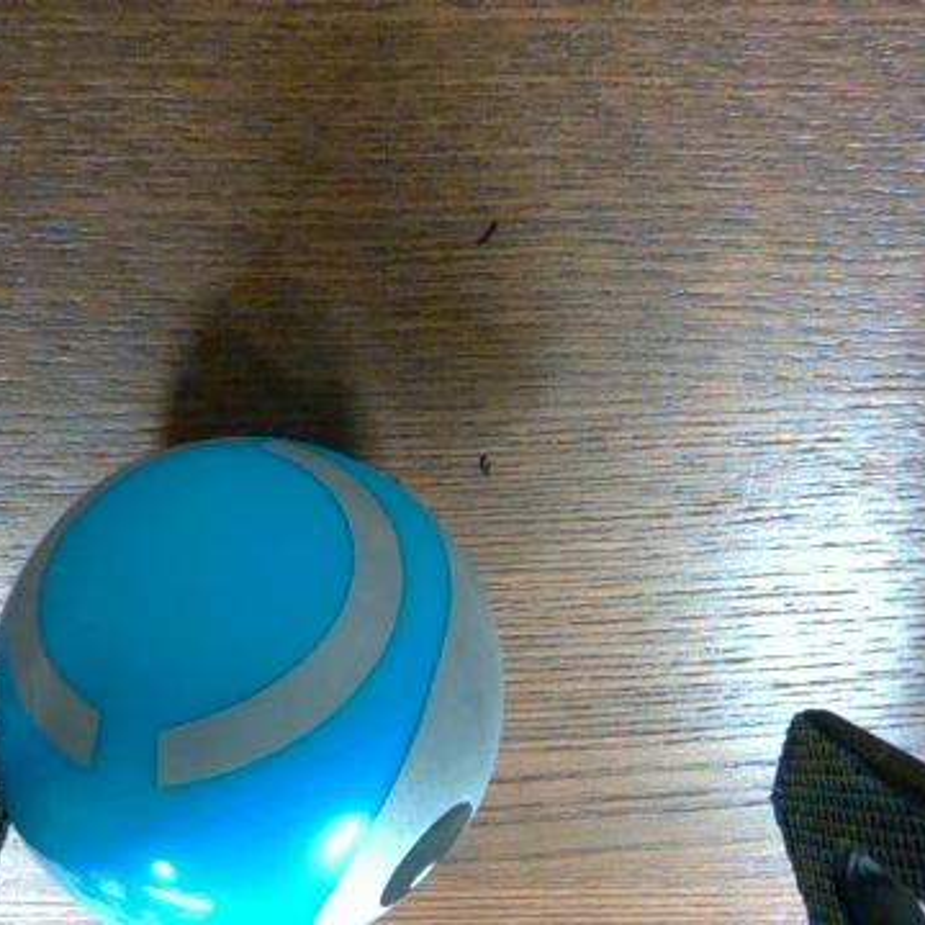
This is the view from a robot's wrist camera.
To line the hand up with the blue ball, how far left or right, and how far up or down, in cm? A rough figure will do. Left 1 centimeter / up 2 centimeters.
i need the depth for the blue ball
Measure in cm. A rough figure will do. 8 centimeters.
